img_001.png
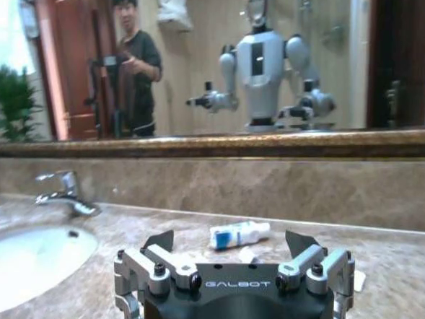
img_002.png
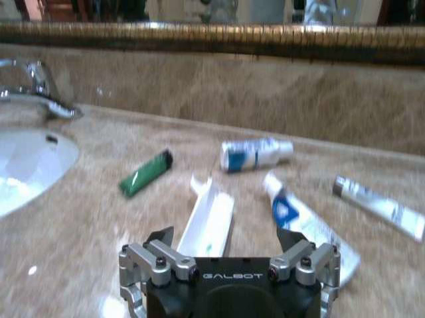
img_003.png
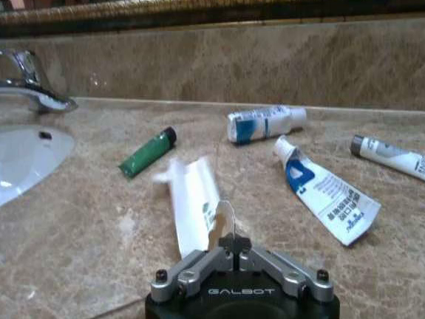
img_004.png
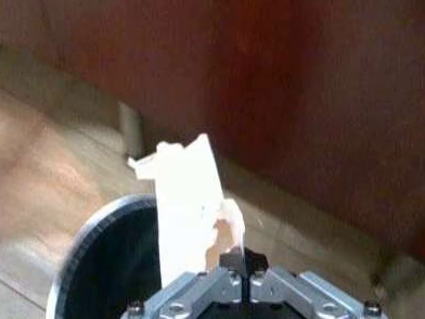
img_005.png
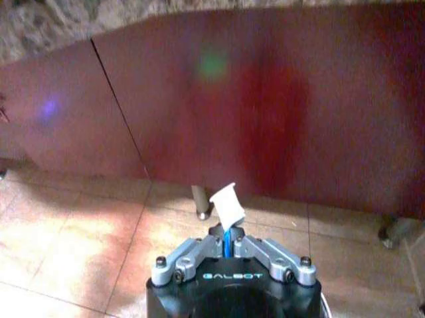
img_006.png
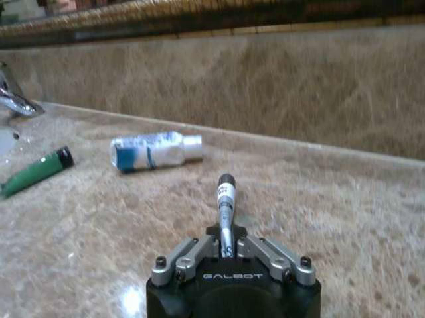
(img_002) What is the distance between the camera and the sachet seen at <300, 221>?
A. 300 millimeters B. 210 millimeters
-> A. 300 millimeters
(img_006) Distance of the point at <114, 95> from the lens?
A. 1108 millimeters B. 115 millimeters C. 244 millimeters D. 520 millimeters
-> D. 520 millimeters
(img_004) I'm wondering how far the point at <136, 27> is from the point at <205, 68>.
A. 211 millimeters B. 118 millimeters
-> B. 118 millimeters
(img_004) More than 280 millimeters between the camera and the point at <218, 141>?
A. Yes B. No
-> A. Yes
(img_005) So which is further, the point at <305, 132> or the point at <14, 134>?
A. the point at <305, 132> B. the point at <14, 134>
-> B. the point at <14, 134>
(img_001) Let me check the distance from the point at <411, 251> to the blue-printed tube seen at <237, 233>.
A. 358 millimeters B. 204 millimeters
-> A. 358 millimeters
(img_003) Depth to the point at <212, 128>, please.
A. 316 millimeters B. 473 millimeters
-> B. 473 millimeters
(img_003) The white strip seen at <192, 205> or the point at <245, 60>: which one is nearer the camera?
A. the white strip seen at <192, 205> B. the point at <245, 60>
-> A. the white strip seen at <192, 205>
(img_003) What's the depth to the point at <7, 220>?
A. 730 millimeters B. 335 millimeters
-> B. 335 millimeters
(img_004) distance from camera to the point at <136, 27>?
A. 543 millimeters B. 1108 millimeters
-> A. 543 millimeters
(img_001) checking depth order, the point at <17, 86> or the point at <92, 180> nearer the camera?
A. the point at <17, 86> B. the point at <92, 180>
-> B. the point at <92, 180>
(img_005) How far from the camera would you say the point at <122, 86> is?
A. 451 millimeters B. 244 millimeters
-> A. 451 millimeters
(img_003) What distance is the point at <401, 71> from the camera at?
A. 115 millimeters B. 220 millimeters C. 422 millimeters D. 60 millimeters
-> C. 422 millimeters
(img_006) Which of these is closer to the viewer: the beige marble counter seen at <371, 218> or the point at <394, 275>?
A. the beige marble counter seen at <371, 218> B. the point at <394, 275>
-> B. the point at <394, 275>
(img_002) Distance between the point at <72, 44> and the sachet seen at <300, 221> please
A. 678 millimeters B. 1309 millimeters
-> A. 678 millimeters
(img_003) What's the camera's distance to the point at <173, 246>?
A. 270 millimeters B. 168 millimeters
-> A. 270 millimeters
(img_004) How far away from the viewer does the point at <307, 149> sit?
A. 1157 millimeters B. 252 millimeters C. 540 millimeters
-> C. 540 millimeters
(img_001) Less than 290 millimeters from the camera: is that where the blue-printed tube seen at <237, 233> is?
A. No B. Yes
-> A. No
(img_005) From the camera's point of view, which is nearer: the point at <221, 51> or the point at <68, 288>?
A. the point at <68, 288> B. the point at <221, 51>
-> B. the point at <221, 51>
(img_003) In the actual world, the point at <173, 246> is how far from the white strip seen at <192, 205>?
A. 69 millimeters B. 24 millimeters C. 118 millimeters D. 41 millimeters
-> D. 41 millimeters
